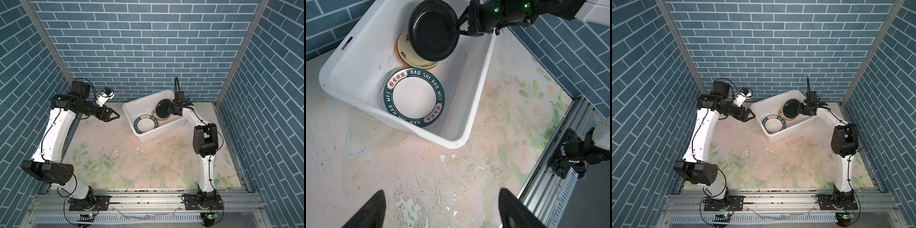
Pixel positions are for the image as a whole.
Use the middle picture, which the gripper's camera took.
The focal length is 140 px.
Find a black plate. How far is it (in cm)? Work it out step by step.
Pixel: (430, 33)
Edges: (408, 31), (455, 28)
Size in pixels = √((455 - 408)² + (31 - 28)²) = 47 px
True size ≈ 13.4 cm
Distance = focal length · true size / size in pixels = 140 · 13.4 / 47 = 39.9 cm
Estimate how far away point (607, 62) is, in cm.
54.7
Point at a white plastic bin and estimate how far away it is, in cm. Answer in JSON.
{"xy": [368, 48], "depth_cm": 34.3}
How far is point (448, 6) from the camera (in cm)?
38.2
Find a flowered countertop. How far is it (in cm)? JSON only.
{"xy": [311, 150], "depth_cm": 34.7}
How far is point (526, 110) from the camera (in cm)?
55.6
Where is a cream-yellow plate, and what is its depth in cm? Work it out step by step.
Pixel: (406, 50)
Edges: (397, 39), (427, 69)
Size in pixels = √((427 - 397)² + (69 - 39)²) = 42 px
True size ≈ 13.1 cm
Distance = focal length · true size / size in pixels = 140 · 13.1 / 42 = 43.7 cm
